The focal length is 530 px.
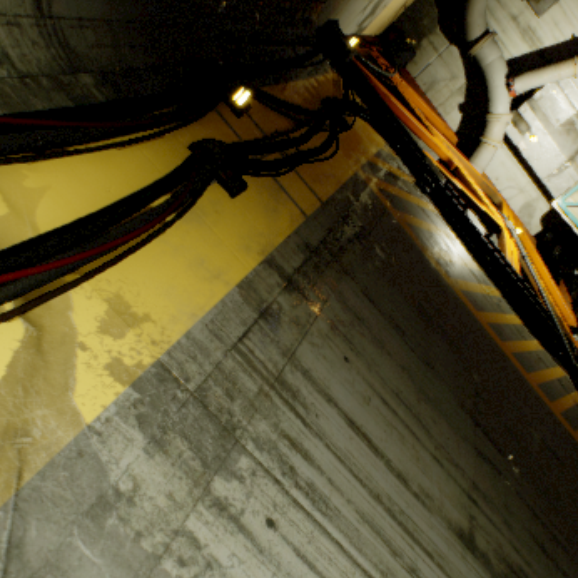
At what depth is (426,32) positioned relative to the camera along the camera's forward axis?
40.1 ft

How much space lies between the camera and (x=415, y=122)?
32.2 feet

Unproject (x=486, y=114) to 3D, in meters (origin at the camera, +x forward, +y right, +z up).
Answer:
(11.72, 4.19, 3.60)

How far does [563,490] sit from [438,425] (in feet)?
6.70

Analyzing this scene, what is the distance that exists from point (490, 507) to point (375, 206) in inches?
119

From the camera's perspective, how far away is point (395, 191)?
623 centimetres

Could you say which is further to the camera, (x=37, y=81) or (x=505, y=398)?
(x=505, y=398)

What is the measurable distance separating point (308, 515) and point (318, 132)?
3848mm

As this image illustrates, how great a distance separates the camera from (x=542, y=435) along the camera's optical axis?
515 cm

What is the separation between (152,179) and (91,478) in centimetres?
172

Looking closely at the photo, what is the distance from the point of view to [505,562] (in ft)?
10.6

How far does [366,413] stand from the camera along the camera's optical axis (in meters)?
3.08

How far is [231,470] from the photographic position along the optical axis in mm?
2107

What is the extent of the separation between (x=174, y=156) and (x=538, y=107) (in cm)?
1081

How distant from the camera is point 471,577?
2.87 meters

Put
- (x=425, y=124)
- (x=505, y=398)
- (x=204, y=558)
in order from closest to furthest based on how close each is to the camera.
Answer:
(x=204, y=558) → (x=505, y=398) → (x=425, y=124)

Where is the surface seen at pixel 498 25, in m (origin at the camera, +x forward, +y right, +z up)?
(11.75, 4.36, 5.36)

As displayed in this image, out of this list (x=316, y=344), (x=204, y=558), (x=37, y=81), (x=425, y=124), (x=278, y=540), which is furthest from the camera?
(x=425, y=124)

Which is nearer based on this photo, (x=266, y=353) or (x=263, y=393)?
(x=263, y=393)

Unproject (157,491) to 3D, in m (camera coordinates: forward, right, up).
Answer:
(1.82, -0.46, -0.72)

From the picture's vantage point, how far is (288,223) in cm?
379

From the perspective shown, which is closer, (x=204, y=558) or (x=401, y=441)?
(x=204, y=558)

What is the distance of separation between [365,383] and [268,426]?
1028 mm
